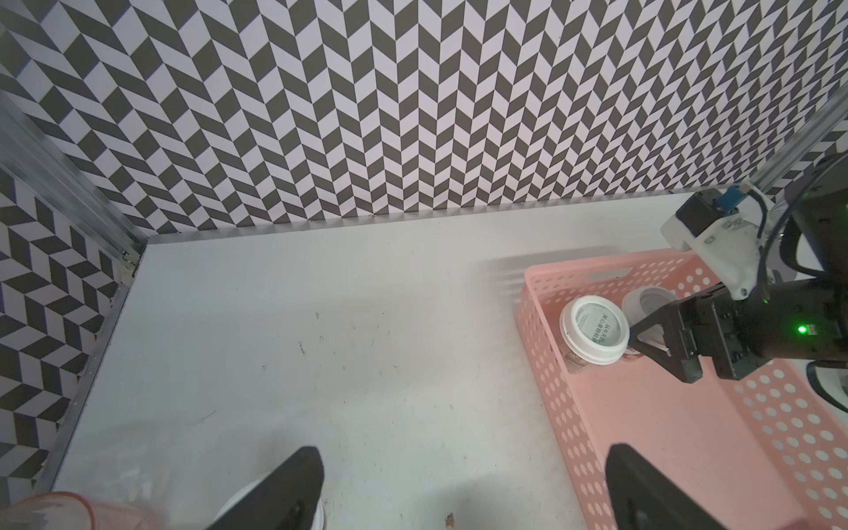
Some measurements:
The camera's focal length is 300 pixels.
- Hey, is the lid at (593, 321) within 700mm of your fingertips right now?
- Yes
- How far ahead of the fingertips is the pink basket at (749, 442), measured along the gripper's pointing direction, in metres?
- Roughly 0.164m
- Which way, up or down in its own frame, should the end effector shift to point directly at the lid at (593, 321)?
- Down
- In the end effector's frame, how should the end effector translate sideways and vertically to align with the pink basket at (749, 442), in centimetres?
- 35.0cm right / 22.2cm down
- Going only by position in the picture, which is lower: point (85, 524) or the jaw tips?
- Point (85, 524)
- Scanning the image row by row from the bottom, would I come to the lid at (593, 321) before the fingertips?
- No
